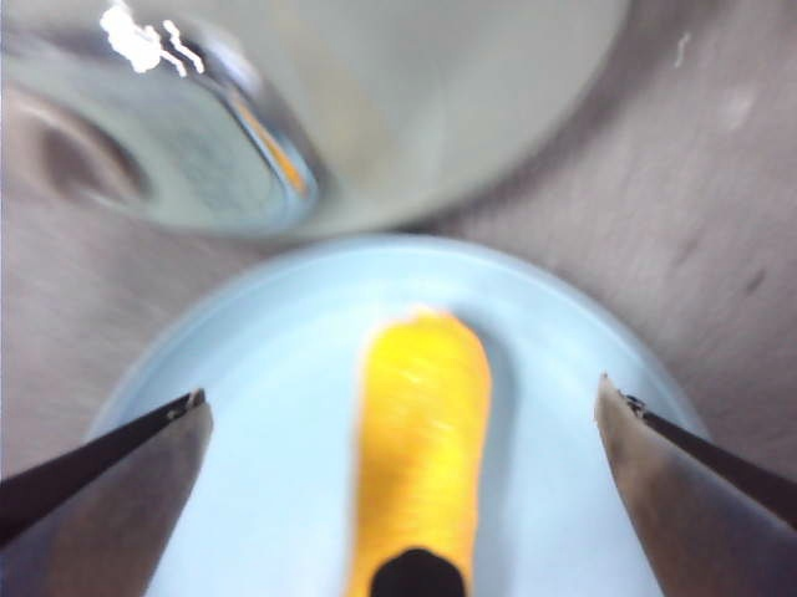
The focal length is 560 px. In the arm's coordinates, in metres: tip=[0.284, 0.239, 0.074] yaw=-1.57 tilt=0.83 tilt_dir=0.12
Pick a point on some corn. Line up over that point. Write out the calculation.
Corn: at (422, 435)
Going straight down, the gripper lands at: (423, 438)
Offset right in the image ≈ 0.000 m
Offset up in the image ≈ 0.000 m
Image right, in the arm's axes = (cos(yaw), sin(yaw)) = (cos(-1.57), sin(-1.57)) = (0.001, -1.000)
Image up, in the arm's axes = (-sin(yaw), cos(yaw)) = (1.000, 0.001)
Move = offset right * image right + offset up * image up = 0.000 * (0.001, -1.000) + 0.000 * (1.000, 0.001) = (0.000, 0.000) m
Target = tip + move = (0.284, 0.239) + (0.000, 0.000) = (0.284, 0.239) m
Distance to move = sqrt(0.000^2 + 0.000^2) = 0.000 m
Lined up to begin with (within 0.02 m)? 0.000 < 0.02, so yes
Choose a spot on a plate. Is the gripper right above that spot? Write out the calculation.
Plate: at (263, 374)
Going straight down, the gripper lands at: (423, 438)
Offset right in the image ≈ -0.063 m
Offset up in the image ≈ 0.029 m
Image right, in the arm's axes = (cos(yaw), sin(yaw)) = (cos(-1.57), sin(-1.57)) = (0.001, -1.000)
Image up, in the arm's axes = (-sin(yaw), cos(yaw)) = (1.000, 0.001)
Move = offset right * image right + offset up * image up = -0.063 * (0.001, -1.000) + 0.029 * (1.000, 0.001) = (0.029, 0.063) m
Target = tip + move = (0.284, 0.239) + (0.029, 0.063) = (0.313, 0.302) m
Distance to move = sqrt(0.029^2 + 0.063^2) = 0.069 m
Lined up (within 0.02 m)? 0.069 >= 0.02, so no
